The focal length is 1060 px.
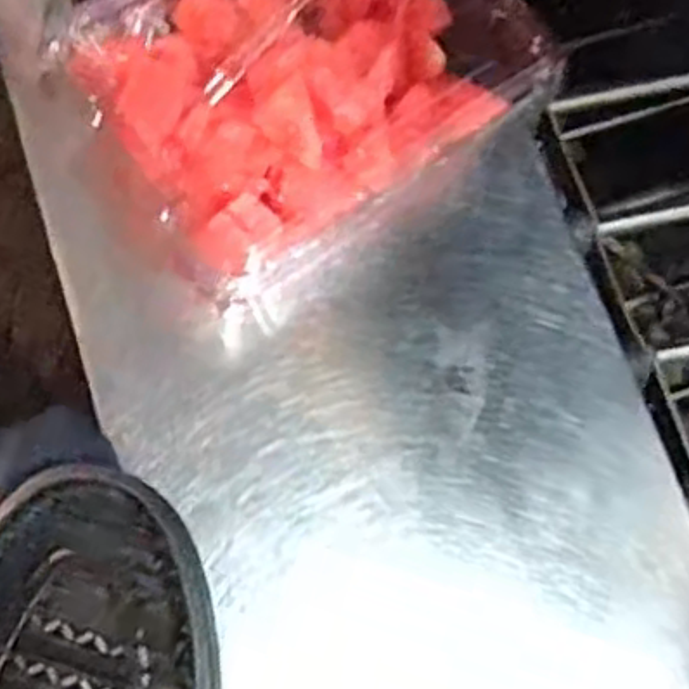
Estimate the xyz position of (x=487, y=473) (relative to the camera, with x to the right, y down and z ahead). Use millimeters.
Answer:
(57, 52, 447)

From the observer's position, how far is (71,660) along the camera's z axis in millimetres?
365

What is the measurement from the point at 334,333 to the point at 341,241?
0.04 m

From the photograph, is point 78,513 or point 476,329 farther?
point 476,329

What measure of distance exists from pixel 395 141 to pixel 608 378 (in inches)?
5.41

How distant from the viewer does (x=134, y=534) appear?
0.37 meters

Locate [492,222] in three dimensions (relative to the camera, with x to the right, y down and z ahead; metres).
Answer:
(0.064, -0.054, 0.470)

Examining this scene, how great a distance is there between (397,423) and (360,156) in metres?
0.11

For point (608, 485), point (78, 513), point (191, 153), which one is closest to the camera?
point (78, 513)

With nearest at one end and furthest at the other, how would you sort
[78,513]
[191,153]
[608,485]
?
1. [78,513]
2. [191,153]
3. [608,485]

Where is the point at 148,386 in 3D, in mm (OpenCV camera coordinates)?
(-80, 17, 432)

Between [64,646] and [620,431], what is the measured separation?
241 mm

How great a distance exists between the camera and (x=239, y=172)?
1.357 feet

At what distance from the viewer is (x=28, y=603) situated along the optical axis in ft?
1.20

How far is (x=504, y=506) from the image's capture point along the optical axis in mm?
445

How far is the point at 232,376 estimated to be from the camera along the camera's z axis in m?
0.44

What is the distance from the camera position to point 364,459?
438mm

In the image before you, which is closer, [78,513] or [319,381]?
[78,513]

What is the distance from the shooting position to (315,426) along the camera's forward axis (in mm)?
440

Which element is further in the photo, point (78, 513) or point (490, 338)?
point (490, 338)

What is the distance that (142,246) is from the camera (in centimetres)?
44.8

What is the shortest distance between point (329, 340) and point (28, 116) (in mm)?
160

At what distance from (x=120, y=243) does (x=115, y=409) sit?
7.3 cm
